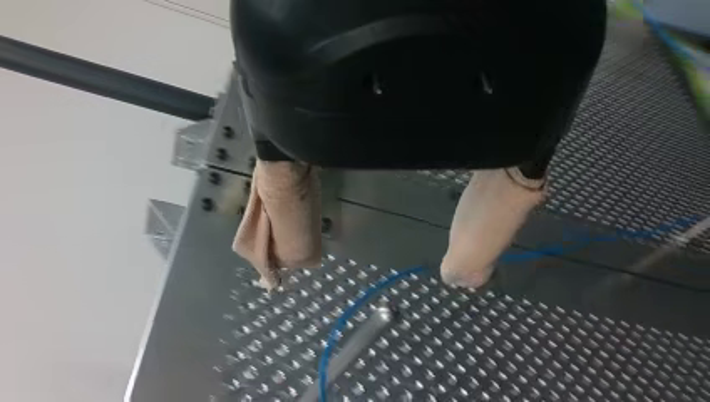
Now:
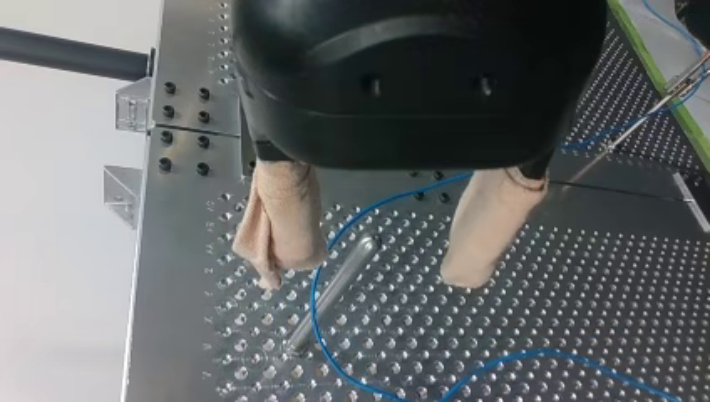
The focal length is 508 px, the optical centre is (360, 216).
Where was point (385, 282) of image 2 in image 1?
[411, 353]
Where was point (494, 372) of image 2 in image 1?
out of view
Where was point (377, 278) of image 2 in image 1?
[402, 348]
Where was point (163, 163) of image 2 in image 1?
[205, 202]
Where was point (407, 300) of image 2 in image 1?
[434, 378]
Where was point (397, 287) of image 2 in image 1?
[424, 361]
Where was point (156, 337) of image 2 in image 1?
[163, 378]
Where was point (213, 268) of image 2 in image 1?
[233, 315]
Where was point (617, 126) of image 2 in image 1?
[690, 218]
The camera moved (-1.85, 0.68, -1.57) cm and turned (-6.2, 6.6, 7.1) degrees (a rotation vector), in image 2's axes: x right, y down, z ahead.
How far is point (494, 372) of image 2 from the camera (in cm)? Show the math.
Match in image 1: out of view, so can't triangulate
Estimated depth: about 43.6 cm
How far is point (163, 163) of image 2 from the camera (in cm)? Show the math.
Match in image 1: (205, 202)
Lens distortion: small
With the camera's turn undone = (205, 202) rotated by (6.2, -6.6, -7.1) degrees = (133, 169)
Disparity in x = 133 - 163 = -30 px
Pixels from centre = 133 - 360 = -227 px
Depth = (focal length * move right - pixels from centre * move ahead) / disparity = (508 * (-1.85) - (-227) * (-1.57)) / (-30) = (-939.8 - 356.39) / (-30) = -1296.19 / (-30) = 43.2 cm
